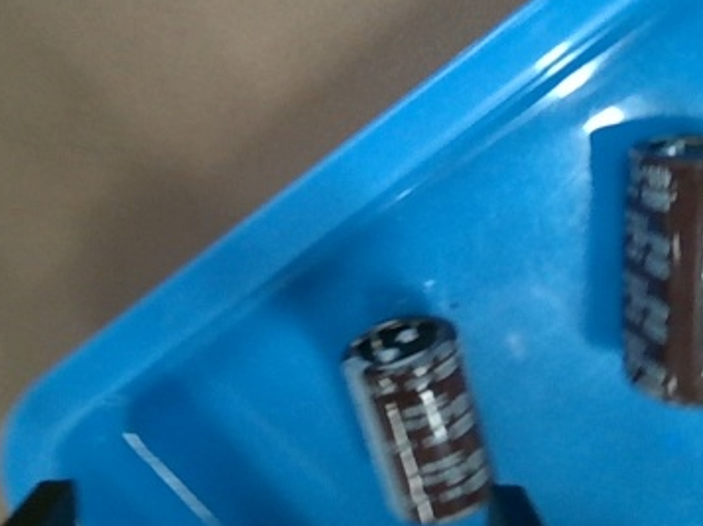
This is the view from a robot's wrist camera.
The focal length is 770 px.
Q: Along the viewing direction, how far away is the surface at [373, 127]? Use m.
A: Roughly 0.162m from the viewpoint.
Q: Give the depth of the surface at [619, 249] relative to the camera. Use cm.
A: 20.2cm or so.
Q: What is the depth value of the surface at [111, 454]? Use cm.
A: 20.8cm or so.
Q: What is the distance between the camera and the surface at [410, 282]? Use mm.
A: Somewhere near 204mm.
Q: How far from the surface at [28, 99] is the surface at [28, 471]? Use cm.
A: Estimated: 9.3cm.
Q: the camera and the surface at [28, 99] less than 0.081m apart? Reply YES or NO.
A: NO
